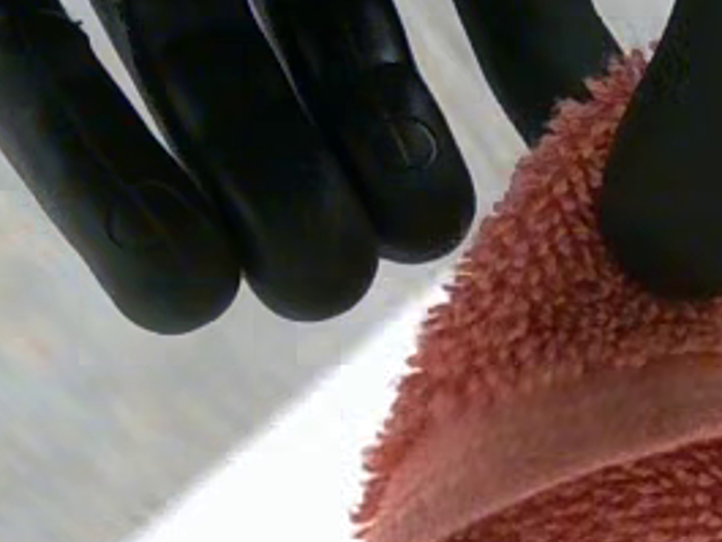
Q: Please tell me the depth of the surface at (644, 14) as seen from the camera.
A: It's roughly 735 millimeters from the lens.
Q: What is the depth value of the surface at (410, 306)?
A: The depth is 713 millimeters.
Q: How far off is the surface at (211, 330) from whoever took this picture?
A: Roughly 675 millimeters from the viewpoint.
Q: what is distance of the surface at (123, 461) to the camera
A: Depth: 676 millimeters.
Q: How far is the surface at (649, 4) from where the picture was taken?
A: Maybe 732 millimeters.
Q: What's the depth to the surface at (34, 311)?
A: 641 millimeters.
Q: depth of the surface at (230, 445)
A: The surface at (230, 445) sits about 694 millimeters away.
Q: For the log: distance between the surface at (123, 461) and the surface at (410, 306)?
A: Close to 209 millimeters.
